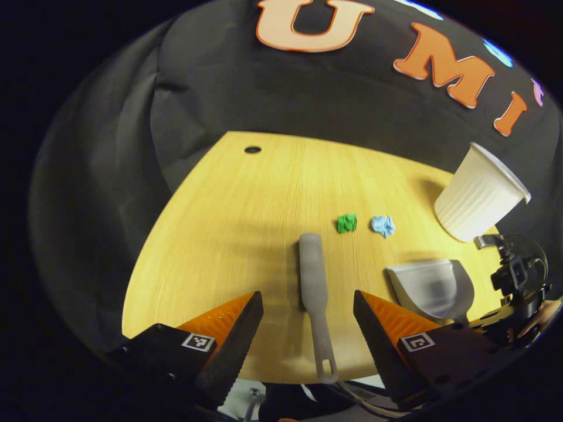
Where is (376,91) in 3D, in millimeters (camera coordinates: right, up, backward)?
(246, 382, -362)

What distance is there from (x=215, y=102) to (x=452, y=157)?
2.872 feet

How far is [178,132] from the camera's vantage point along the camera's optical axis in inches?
19.39

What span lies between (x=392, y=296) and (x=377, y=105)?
0.540m

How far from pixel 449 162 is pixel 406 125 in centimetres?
29.5

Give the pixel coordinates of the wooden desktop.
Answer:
(227, 234)

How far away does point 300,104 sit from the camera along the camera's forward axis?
1.461ft

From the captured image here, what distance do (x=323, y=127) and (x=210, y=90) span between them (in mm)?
375

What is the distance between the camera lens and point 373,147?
0.524 meters

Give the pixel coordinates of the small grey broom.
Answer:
(315, 293)

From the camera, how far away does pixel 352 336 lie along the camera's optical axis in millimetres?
184

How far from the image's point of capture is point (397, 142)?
486 millimetres

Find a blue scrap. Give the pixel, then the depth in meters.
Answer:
(383, 226), 0.311 meters

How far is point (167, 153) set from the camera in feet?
1.777

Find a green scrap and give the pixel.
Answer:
[346, 224]

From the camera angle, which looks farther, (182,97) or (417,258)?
(182,97)

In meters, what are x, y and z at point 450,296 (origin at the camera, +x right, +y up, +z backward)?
(0.287, -0.175, -0.186)

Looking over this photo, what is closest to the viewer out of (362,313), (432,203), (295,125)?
(362,313)

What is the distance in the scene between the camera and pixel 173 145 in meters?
0.525

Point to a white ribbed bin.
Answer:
(478, 195)

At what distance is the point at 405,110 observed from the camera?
1.256 ft

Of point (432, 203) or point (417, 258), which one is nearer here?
point (417, 258)

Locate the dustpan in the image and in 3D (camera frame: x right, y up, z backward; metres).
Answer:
(432, 288), at (0.246, -0.151, -0.207)
